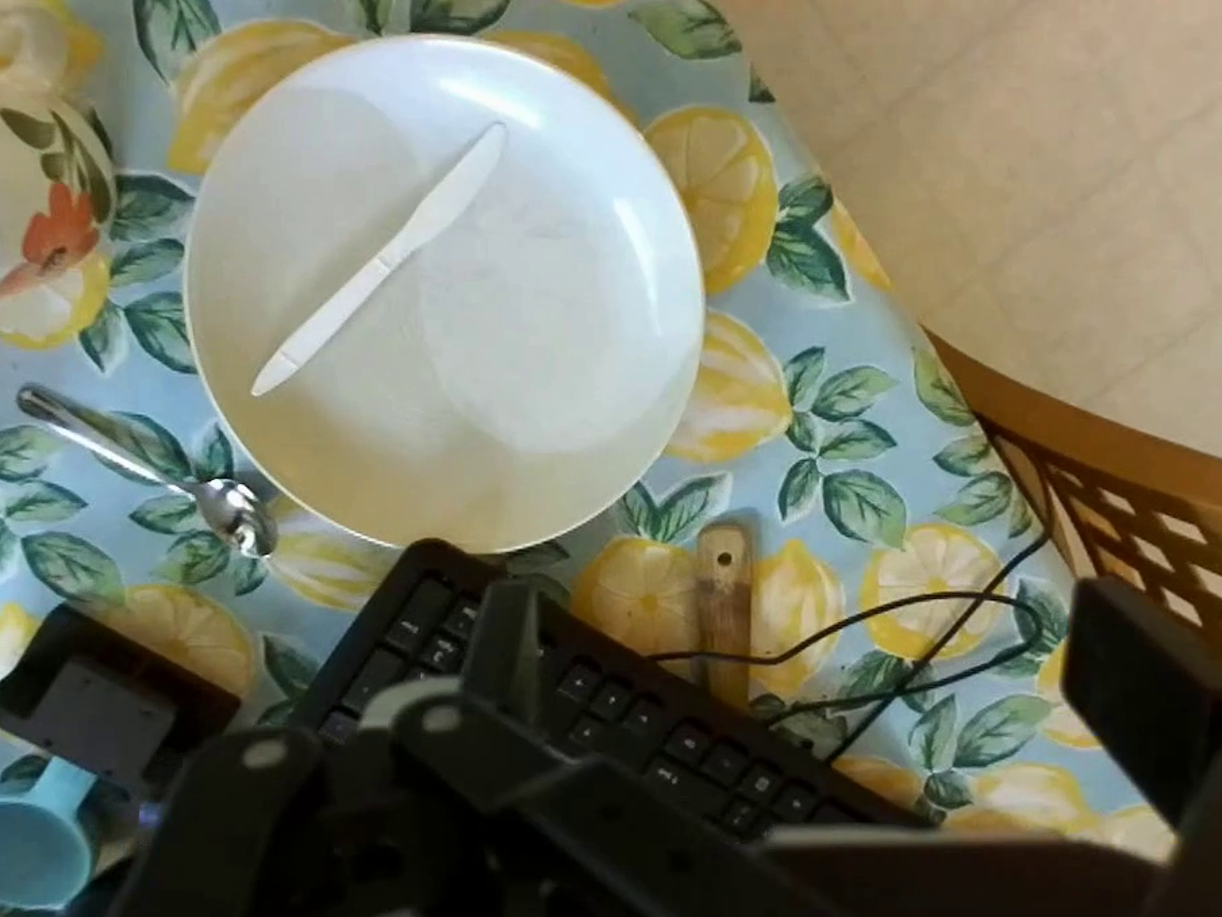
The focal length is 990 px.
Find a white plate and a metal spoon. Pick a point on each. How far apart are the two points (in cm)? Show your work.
White plate: at (575, 325), depth ≈ 44.3 cm
Metal spoon: at (142, 467), depth ≈ 45.9 cm
Gap in the image plane ≈ 21.1 cm
Depth gap = 45.9 - 44.3 = 1.6 cm
Straight-line distance = sqrt(gap in the image plane^2 + depth gap^2) = sqrt(21.1^2 + 1.6^2) = 21.2 cm
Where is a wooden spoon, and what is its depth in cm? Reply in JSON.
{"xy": [725, 595], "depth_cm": 49.4}
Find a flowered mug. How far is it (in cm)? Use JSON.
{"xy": [54, 203], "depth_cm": 36.3}
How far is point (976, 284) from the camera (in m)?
1.226
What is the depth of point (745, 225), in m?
0.440
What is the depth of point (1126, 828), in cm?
56.5
